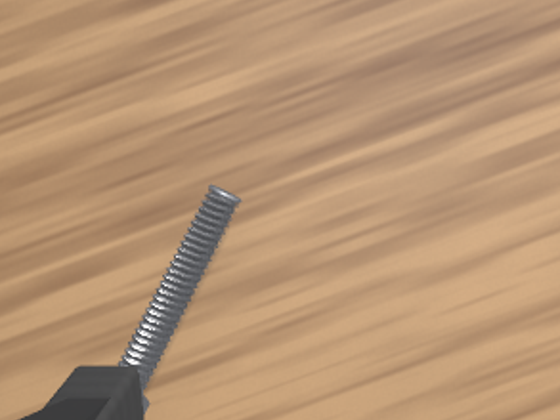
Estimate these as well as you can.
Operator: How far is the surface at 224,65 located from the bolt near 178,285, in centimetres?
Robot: approx 5.0cm
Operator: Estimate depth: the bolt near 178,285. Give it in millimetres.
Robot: The bolt near 178,285 sits about 185mm away.
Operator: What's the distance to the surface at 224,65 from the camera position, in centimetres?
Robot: 19.2cm from the camera.
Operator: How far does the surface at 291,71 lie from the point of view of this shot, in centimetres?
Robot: I'd estimate 19.1cm.
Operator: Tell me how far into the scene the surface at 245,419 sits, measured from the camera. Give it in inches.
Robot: It's roughly 7.6in from the lens.
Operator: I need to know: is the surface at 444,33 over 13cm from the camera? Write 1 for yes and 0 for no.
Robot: 1
